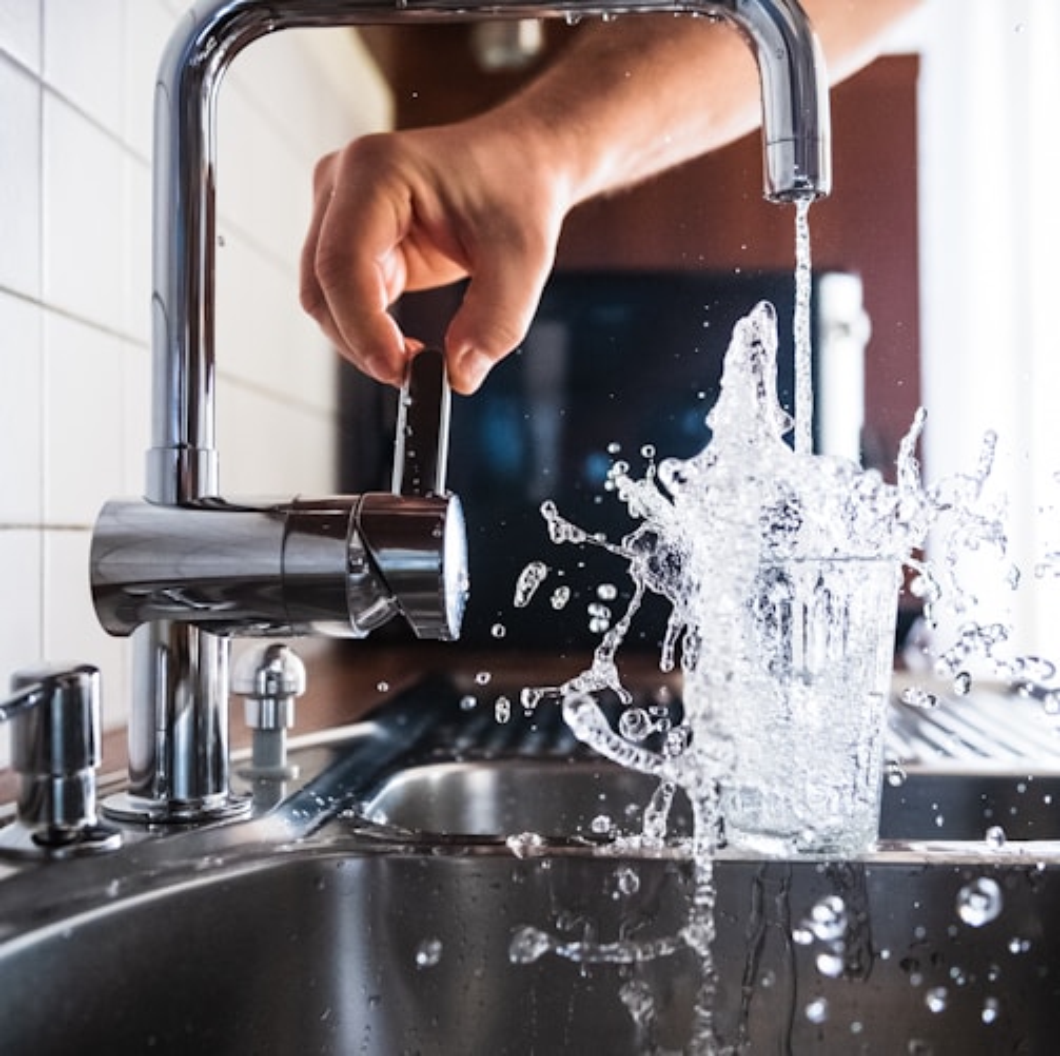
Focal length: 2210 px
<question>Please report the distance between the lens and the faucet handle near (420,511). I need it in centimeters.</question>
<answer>71.3 cm</answer>
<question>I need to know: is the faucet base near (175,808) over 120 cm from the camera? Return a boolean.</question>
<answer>False</answer>
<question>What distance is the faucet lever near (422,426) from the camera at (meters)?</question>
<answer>0.773 m</answer>
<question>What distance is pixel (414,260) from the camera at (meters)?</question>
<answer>0.924 m</answer>
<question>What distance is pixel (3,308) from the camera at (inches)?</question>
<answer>31.9 in</answer>
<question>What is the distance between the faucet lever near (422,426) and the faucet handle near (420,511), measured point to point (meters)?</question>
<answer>0.067 m</answer>
